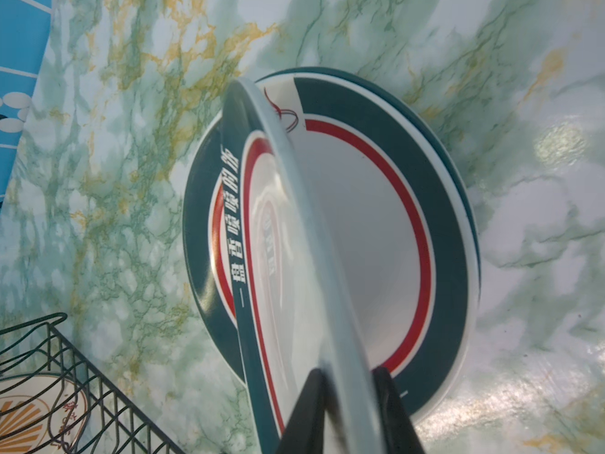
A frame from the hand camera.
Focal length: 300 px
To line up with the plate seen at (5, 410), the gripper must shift left.
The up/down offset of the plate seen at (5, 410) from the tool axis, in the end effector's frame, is 9.2 inches down.
